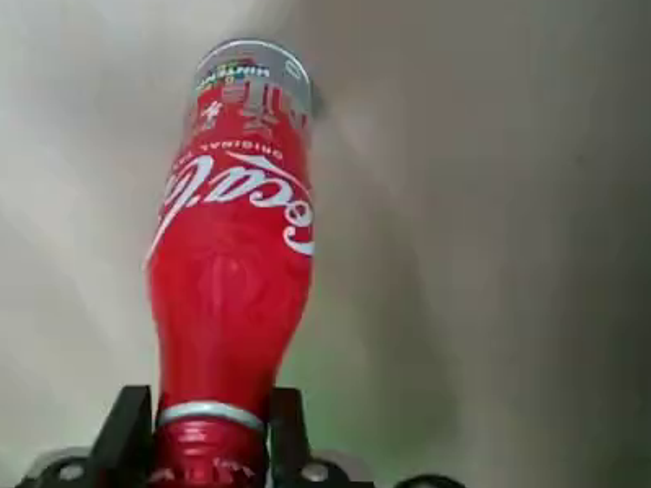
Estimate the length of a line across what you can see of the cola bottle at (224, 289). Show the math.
Physical span ≈ 4.3 cm
Endpoints: (147, 273), (302, 307)
Span in pixels = √((302 - 147)² + (307 - 273)²) = 159 px
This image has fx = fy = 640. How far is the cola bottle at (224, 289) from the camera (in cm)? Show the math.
Depth = focal length · physical span / span in pixels = 640 · 4.3 / 159 = 17.3 cm
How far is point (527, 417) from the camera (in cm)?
41.7
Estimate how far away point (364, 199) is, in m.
0.310
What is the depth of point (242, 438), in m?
0.139
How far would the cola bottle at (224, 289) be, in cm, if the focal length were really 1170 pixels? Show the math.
Depth = focal length · physical span / span in pixels = 1170 · 4.3 / 159 = 31.6 cm
